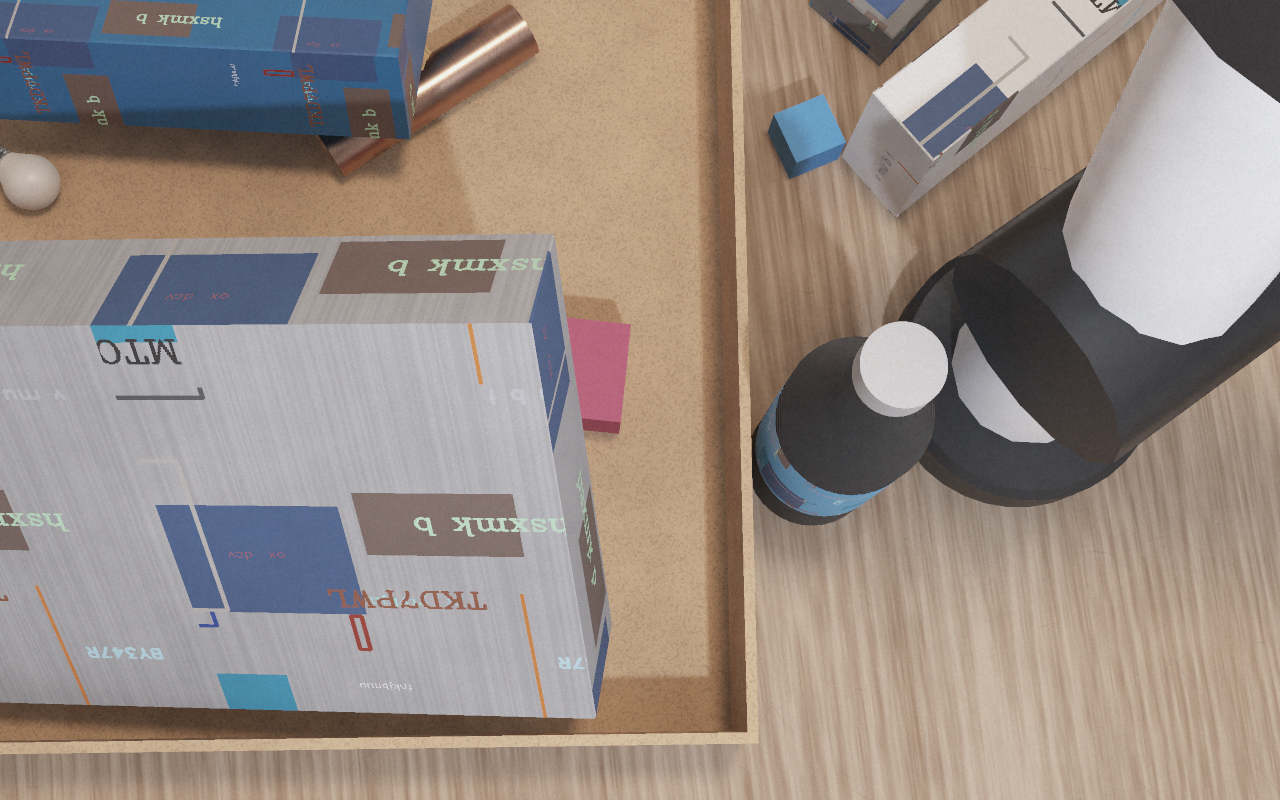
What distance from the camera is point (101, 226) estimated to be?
820 mm

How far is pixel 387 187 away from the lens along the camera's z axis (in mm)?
829

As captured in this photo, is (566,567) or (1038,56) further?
(1038,56)

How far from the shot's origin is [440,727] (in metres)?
0.786

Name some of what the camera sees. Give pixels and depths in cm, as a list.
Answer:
- block (806, 136): 81.8 cm

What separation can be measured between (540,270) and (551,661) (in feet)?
0.554

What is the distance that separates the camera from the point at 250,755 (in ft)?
2.570

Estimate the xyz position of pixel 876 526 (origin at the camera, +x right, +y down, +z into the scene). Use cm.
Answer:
(11.0, 5.9, 81.3)

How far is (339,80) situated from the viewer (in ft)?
2.454

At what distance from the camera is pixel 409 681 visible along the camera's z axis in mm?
701

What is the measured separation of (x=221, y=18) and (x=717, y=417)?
28.3 centimetres

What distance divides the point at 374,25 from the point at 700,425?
233 millimetres

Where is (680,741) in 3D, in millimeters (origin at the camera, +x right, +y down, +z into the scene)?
(17, 140, 718)

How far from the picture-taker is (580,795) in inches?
30.95

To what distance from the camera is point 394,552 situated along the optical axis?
2.148 ft

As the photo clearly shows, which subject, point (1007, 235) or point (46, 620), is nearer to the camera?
point (1007, 235)

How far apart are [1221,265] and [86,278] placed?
1.262ft
